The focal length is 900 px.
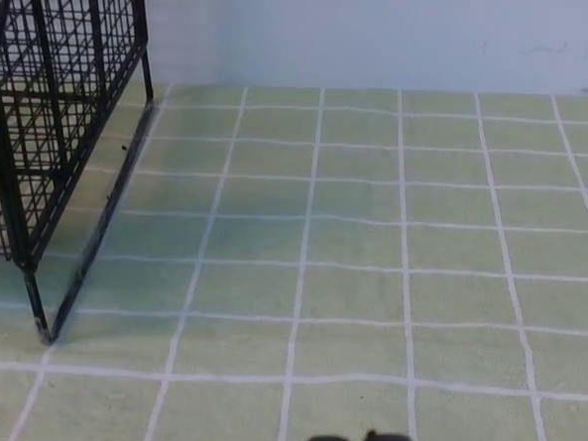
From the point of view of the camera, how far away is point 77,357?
14.35 inches

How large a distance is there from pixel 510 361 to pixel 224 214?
0.544ft

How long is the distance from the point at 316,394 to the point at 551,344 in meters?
0.10

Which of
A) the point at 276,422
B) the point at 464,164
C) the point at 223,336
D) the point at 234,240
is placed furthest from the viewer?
the point at 464,164

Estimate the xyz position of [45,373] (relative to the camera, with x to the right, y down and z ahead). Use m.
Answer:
(-0.098, 0.060, 0.356)

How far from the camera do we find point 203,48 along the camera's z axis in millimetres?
576

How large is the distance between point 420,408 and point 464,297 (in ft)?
0.25

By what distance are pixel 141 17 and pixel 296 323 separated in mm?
242

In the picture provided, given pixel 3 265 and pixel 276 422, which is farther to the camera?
pixel 3 265

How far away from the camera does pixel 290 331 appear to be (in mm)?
378

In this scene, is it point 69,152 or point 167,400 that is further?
point 69,152

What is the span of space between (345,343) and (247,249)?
0.08m

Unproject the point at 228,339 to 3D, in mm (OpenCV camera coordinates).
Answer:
(-27, 50, 374)

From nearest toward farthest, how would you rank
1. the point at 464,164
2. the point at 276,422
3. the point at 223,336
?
the point at 276,422 < the point at 223,336 < the point at 464,164

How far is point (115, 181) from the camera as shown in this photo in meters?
0.48

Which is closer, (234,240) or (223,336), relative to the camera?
(223,336)

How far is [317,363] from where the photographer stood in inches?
14.18

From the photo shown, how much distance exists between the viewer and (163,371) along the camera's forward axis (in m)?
0.36

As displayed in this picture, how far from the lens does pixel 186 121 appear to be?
0.54m

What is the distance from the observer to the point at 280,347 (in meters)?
0.37

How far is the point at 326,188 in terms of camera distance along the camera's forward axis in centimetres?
47.8

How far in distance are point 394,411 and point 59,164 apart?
0.18 meters

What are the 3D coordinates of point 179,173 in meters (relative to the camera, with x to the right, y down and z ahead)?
(-0.061, -0.025, 0.490)
